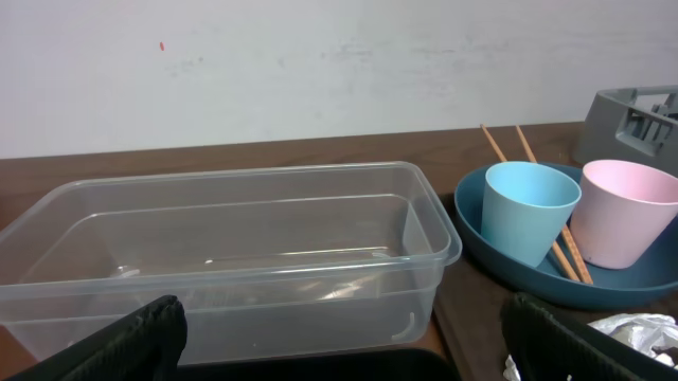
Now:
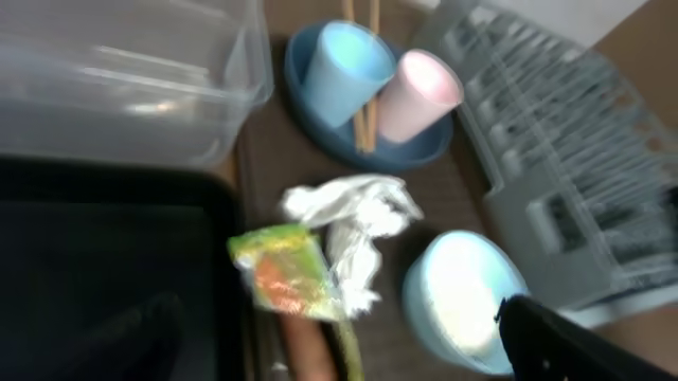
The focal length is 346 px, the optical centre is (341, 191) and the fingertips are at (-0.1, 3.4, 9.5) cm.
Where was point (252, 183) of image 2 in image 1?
[462, 352]
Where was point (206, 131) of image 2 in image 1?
[400, 303]
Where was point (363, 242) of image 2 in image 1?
out of view
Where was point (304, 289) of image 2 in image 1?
out of view
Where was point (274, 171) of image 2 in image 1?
[483, 334]
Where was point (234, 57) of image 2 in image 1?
[409, 226]
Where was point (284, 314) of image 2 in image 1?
out of view
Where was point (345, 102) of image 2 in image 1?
[538, 236]
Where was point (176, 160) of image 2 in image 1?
[378, 341]
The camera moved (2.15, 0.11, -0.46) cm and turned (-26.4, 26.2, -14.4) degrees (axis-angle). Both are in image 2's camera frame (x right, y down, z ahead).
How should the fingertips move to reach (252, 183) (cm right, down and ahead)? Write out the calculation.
In image 1: (462, 352)
Lens distortion: small
With the camera's turn undone = (462, 352) rotated by (26.4, -26.2, 14.4) degrees = (275, 182)
Parallax in x = 275 - 252 = 23 px
Pixels from centre = 275 - 341 = -66 px
Depth = (focal length * move right - pixels from centre * move ahead) / parallax = (346 * 2.15 - (-66) * (-0.46)) / 23 = (743.9 - 30.36) / 23 = 713.54 / 23 = 31.0 cm
Right of the camera = (x - centre x) * depth / focal length = (252 - 341) * 31.0 / 346 = -8.0 cm
Down from the camera = (y - centre y) * depth / focal length = (183 - 191) * 31.0 / 346 = -0.7 cm
From the fingertips = (right, down, depth) - fingertips = (-8.0, -0.7, 31.0) - (-0.1, 3.4, 9.5) = (-7.9, -4.1, 21.5) cm
Is that point where the fingertips would close? no
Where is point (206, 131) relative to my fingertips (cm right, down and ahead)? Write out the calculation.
In image 1: (400, 303)
Lens distortion: small, but there's too little parallax to triangulate reliably
Estimated depth: about 24.3 cm
Right of the camera = (x - centre x) * depth / focal length = (206 - 341) * 24.3 / 346 = -9.5 cm
Down from the camera = (y - centre y) * depth / focal length = (131 - 191) * 24.3 / 346 = -4.2 cm
From the fingertips = (right, down, depth) - fingertips = (-9.5, -4.2, 24.3) - (-0.1, 3.4, 9.5) = (-9.4, -7.6, 14.8) cm
Is that point where the fingertips would close? no
